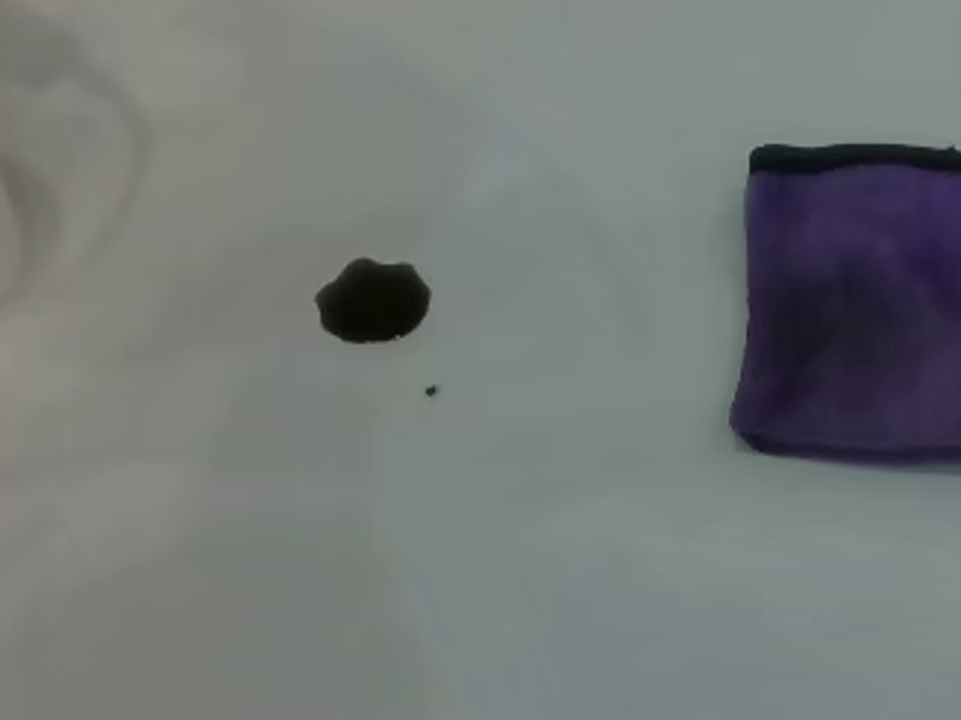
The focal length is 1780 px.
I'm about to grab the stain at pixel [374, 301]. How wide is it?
39 mm

